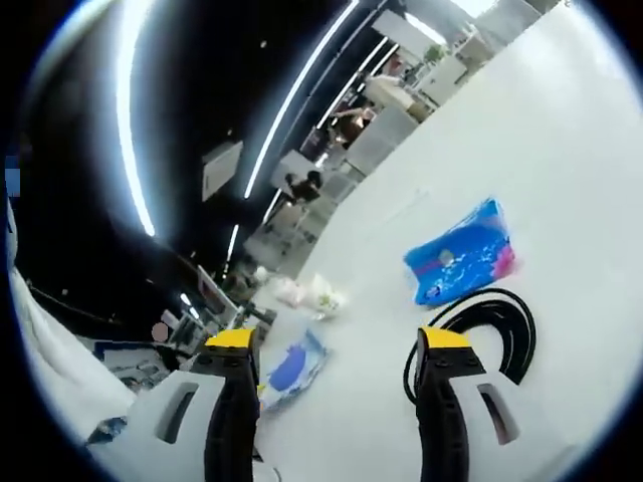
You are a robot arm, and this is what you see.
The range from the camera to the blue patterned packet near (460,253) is 21 cm.
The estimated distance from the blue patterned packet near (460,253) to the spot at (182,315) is 506 cm.
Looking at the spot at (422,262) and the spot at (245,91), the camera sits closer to the spot at (422,262).
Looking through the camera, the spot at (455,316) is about 17 cm away.
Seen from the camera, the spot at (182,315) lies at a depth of 349 cm.
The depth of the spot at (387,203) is 57 cm.
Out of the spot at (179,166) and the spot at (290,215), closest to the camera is the spot at (179,166).
